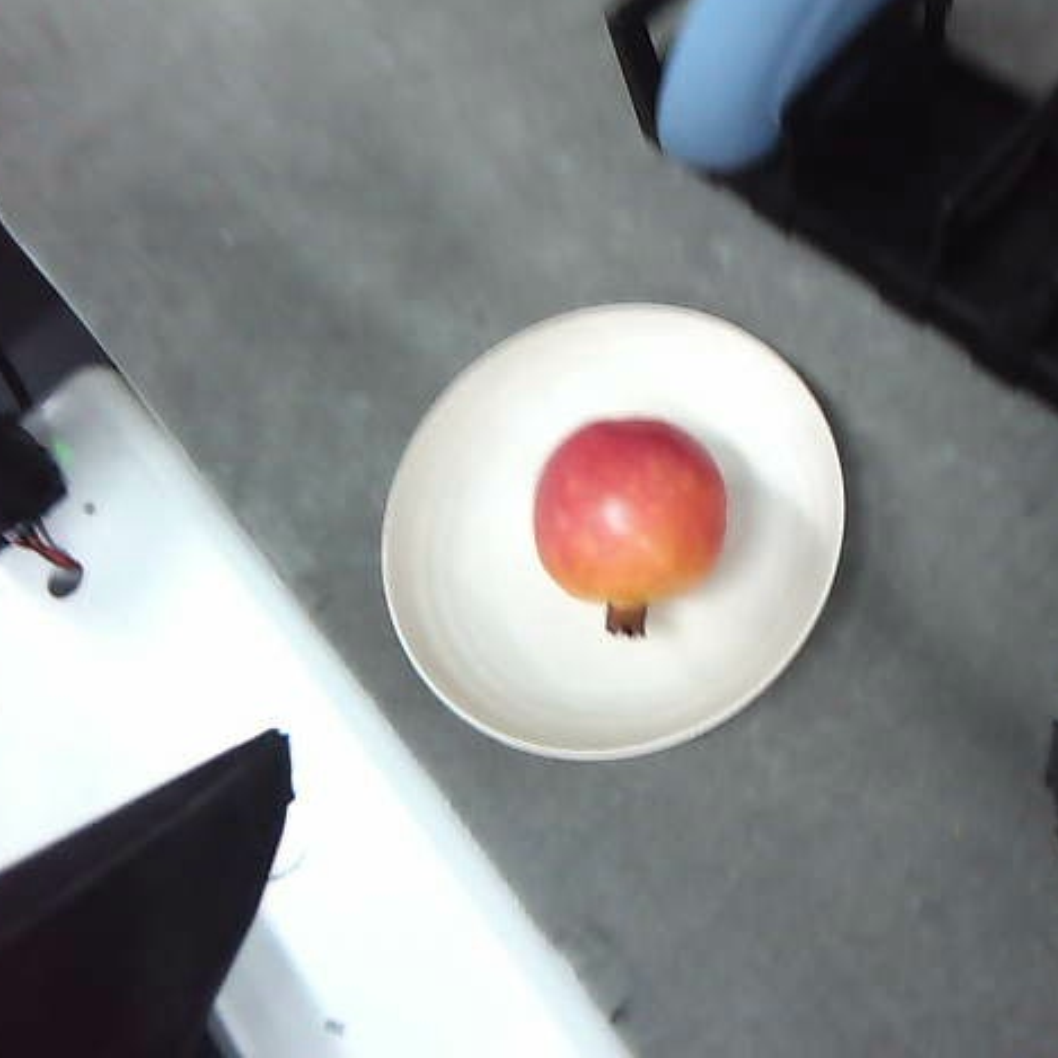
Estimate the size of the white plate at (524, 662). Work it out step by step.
True span ≈ 19.9 cm
Edge pixels: (384, 532), (842, 532)
Apparent span = 842 - 384 = 458 px
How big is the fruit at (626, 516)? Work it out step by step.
True span ≈ 7.7 cm
Edge pixels: (559, 584), (698, 445)
Apparent span = √((698 - 559)² + (584 - 445)²) = 197 px
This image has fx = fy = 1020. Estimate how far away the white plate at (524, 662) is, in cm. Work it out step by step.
Distance = focal length × true span / apparent span = 1020 × 19.9 / 458 = 44.3 cm
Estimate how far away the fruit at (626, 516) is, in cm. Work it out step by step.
Distance = focal length × true span / apparent span = 1020 × 7.7 / 197 = 39.9 cm
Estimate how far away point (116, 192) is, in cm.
59.4
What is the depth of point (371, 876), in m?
0.42
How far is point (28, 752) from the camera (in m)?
0.47
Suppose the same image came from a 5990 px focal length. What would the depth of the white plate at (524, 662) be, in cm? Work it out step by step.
Distance = focal length × true span / apparent span = 5990 × 19.9 / 458 = 260.3 cm
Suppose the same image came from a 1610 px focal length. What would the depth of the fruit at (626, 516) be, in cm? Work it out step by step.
Distance = focal length × true span / apparent span = 1610 × 7.7 / 197 = 62.9 cm
